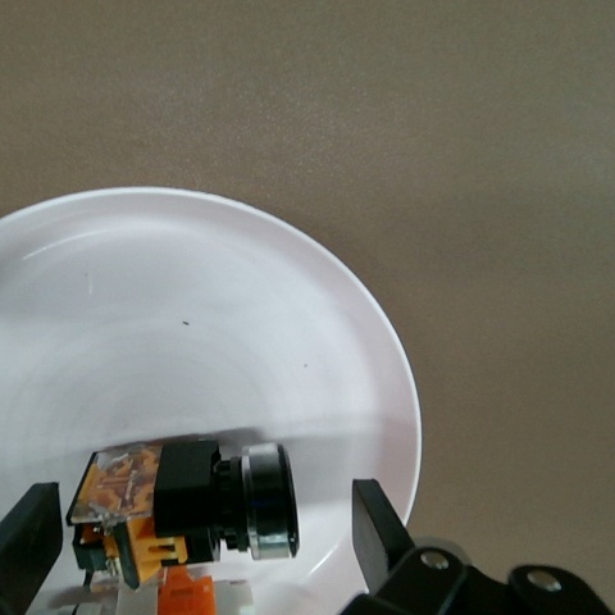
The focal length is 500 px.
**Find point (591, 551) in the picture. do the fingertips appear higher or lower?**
Higher

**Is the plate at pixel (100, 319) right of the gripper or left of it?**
Left

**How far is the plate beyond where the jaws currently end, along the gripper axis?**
8 mm

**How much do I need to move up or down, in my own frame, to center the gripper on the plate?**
Up by 56 mm

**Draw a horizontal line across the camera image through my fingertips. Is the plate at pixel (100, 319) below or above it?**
Above

